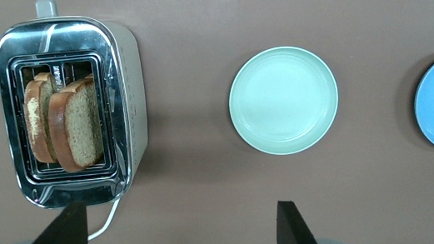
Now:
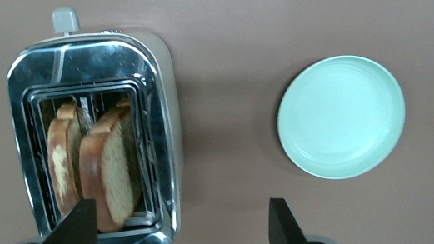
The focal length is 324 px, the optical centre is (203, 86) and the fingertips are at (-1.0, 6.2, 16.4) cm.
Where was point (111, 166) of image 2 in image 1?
[75, 118]
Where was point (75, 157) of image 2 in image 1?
[46, 110]
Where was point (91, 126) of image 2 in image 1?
[61, 88]
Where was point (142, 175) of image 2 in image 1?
[103, 133]
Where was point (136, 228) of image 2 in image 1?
[95, 176]
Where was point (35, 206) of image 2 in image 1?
[14, 156]
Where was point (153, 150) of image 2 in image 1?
[110, 109]
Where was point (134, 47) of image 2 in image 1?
[97, 27]
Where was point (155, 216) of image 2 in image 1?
[112, 167]
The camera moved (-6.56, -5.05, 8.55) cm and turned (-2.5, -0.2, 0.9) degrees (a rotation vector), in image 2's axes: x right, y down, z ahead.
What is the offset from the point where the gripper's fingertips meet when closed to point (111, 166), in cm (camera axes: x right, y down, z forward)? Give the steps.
Same point in image 1: (75, 118)
Lens distortion: small
Corrected for the turn = (75, 118) rotated by (2.5, 0.2, -0.9) degrees = (77, 106)
Disparity in y = 106 - 166 = -60 px
Pixels from centre = 106 - 86 = 20 px
Depth = (focal length · move down - pixels from centre · move ahead) / disparity = (324 · (-5.05) - 20 · 8.55) / (-60) = (-1636.2 - 171) / (-60) = -1807.2 / (-60) = 30.1 cm
Right of the camera = (x - centre x) · depth / focal length = (111 - 203) · 30.1 / 324 = -8.5 cm
Down from the camera = (y - centre y) · depth / focal length = (166 - 86) · 30.1 / 324 = 7.4 cm
Offset = (right, down, depth) - fingertips = (-8.5, 7.4, 30.1) - (-1.0, 6.2, 16.4) = (-7.5, 1.2, 13.7) cm
Between the fingers? no
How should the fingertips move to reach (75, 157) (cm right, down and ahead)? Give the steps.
Same point in image 1: (46, 110)
Lens distortion: small
Corrected for the turn = (46, 110) rotated by (2.5, 0.2, -0.9) degrees = (48, 98)
Disparity in y = 98 - 157 = -59 px
Pixels from centre = 98 - 86 = 12 px
Depth = (focal length · move down - pixels from centre · move ahead) / disparity = (324 · (-5.05) - 12 · 8.55) / (-59) = (-1636.2 - 102.6) / (-59) = -1738.8 / (-59) = 29.5 cm
Right of the camera = (x - centre x) · depth / focal length = (75 - 203) · 29.5 / 324 = -11.7 cm
Down from the camera = (y - centre y) · depth / focal length = (157 - 86) · 29.5 / 324 = 6.5 cm
Offset = (right, down, depth) - fingertips = (-11.7, 6.5, 29.5) - (-1.0, 6.2, 16.4) = (-10.7, 0.3, 13.1) cm
Between the fingers? no
